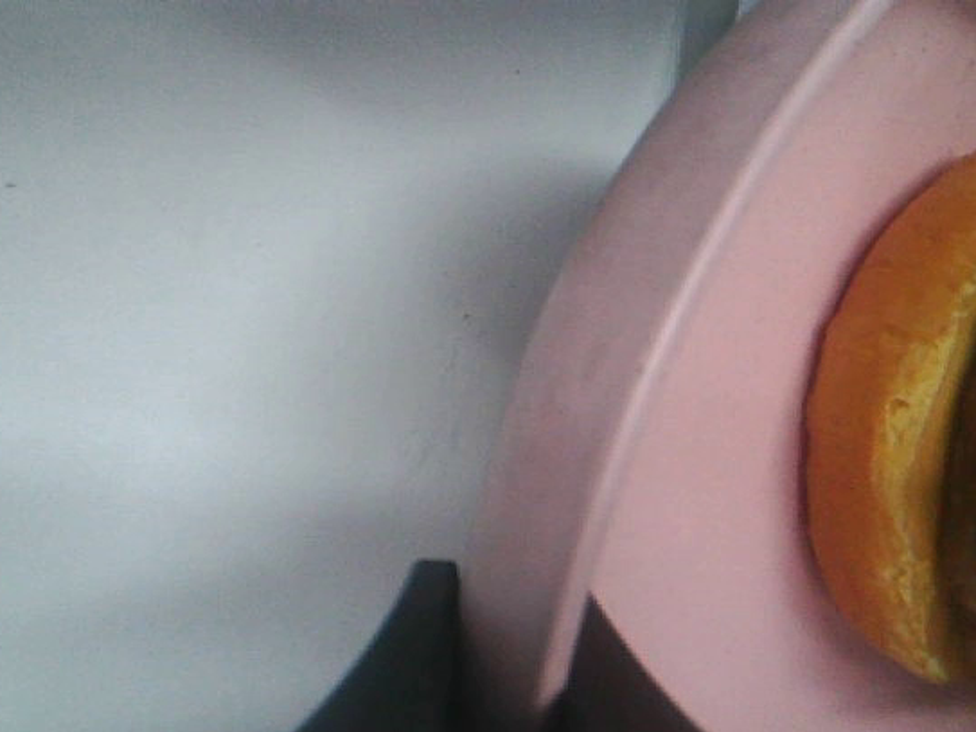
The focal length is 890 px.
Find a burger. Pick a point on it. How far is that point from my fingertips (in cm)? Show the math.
Where the fingertips would meet: pixel (492, 630), depth ≈ 12.0 cm
Burger: pixel (922, 452), depth ≈ 13.0 cm
Ahead = object depth - fingertip depth = 13.0 - 12.0 = 1.0 cm
Right of the fingertips ≈ 6.2 cm
Down from the fingertips ≈ -2.3 cm
Straight-line distance = √(ahead² + right² + down²) = √(1.0² + 6.2² + (-2.3)²) = 6.7 cm
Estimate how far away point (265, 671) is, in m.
0.20
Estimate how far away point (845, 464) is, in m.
0.14
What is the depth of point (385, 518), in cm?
21.7
